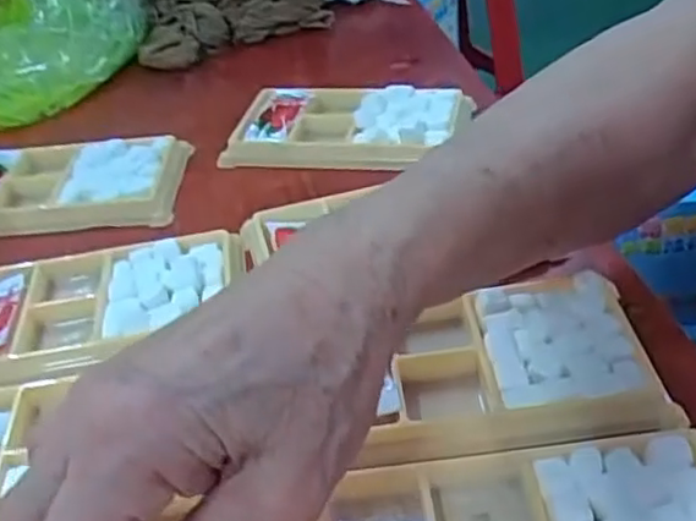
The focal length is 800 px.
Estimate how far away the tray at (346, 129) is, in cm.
46.3
